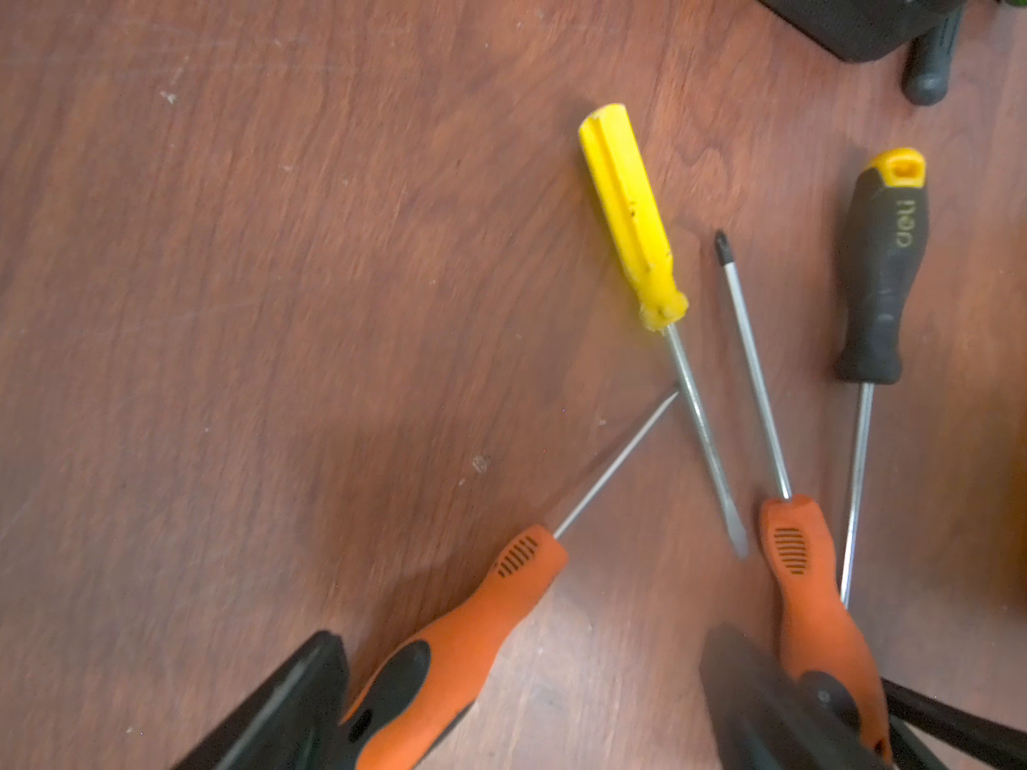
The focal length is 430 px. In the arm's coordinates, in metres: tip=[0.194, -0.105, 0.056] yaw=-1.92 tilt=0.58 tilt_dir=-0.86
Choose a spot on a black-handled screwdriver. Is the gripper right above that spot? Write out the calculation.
Black-handled screwdriver: at (881, 280)
Going straight down, the gripper lands at: (492, 577)
Gap right in the image ≈ 0.160 m
Gap up in the image ≈ 0.096 m
Image right, in the arm's axes = (cos(yaw), sin(yaw)) = (cos(-1.92), sin(-1.92)) = (-0.342, -0.940)
Image up, in the arm's axes = (-sin(yaw), cos(yaw)) = (0.940, -0.342)
Move = gap right * image right + gap up * image up = 0.160 * (-0.342, -0.940) + 0.096 * (0.940, -0.342) = (0.036, -0.183) m
Goal = tip + move = (0.194, -0.105) + (0.036, -0.183) = (0.230, -0.288) m
Distance to move = sqrt(0.036^2 + (-0.183)^2) = 0.187 m
Lined up (within 0.02 m)? 0.187 >= 0.02, so no
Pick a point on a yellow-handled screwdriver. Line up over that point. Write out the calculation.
Yellow-handled screwdriver: at (633, 213)
Going straight down, the gripper lands at: (492, 577)
Gap right in the image ≈ 0.045 m
Gap up in the image ≈ 0.107 m
Image right, in the arm's axes = (cos(yaw), sin(yaw)) = (cos(-1.92), sin(-1.92)) = (-0.342, -0.940)
Image up, in the arm's axes = (-sin(yaw), cos(yaw)) = (0.940, -0.342)
Move = gap right * image right + gap up * image up = 0.045 * (-0.342, -0.940) + 0.107 * (0.940, -0.342) = (0.085, -0.079) m
Goal = tip + move = (0.194, -0.105) + (0.085, -0.079) = (0.279, -0.184) m
Distance to move = sqrt(0.085^2 + (-0.079)^2) = 0.116 m
Lined up already (within 0.02 m)? 0.116 >= 0.02, so no
